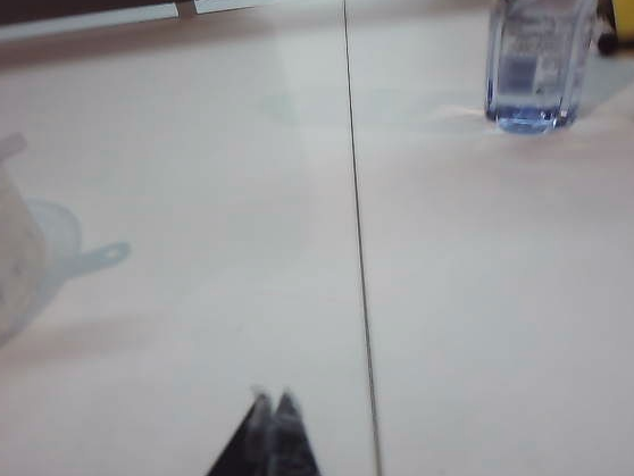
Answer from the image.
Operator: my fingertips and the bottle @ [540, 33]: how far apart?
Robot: 304 millimeters
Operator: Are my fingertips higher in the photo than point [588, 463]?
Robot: yes
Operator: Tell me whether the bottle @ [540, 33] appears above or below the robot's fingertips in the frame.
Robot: above
